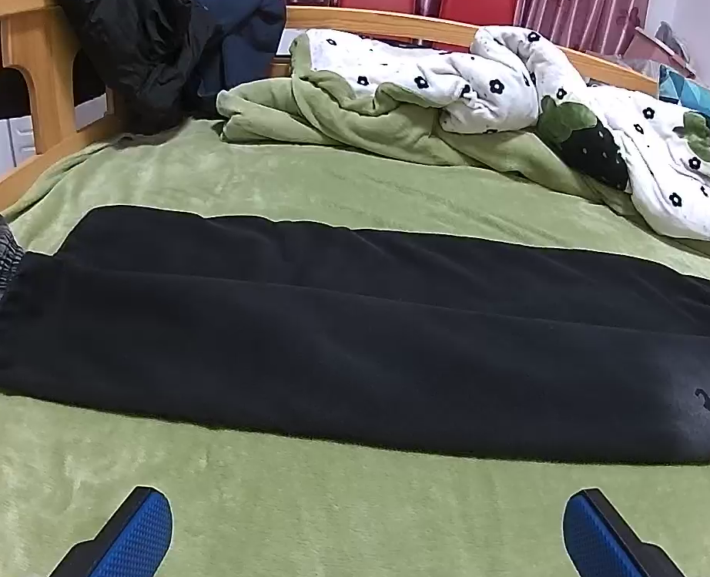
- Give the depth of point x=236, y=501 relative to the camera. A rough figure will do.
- Around 0.26 metres.
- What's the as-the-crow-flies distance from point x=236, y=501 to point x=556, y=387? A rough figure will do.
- Around 0.25 metres.
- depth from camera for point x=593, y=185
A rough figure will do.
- Around 0.78 metres.
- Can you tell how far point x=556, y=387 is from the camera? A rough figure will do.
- Around 0.34 metres.
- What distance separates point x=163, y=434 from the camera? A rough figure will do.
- Around 0.30 metres.
